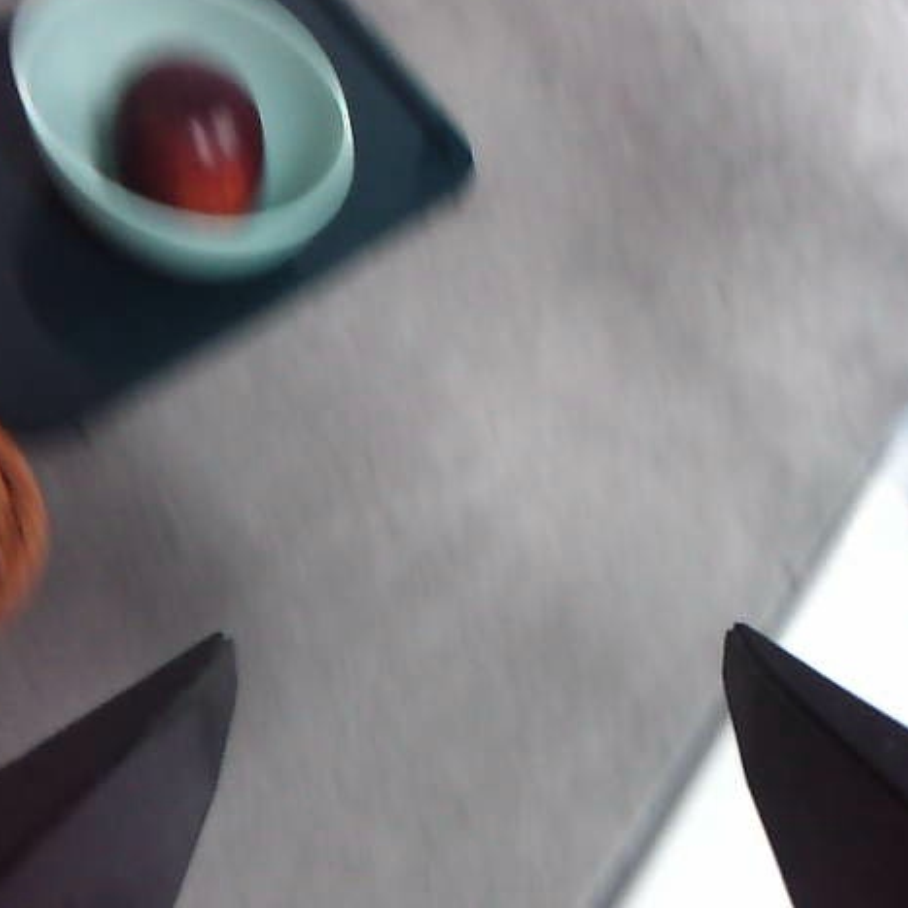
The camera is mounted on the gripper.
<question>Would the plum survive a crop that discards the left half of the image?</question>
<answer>no</answer>
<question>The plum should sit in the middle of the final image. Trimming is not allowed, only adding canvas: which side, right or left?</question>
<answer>left</answer>
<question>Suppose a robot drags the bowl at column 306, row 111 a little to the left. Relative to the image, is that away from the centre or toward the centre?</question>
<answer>away from the centre</answer>
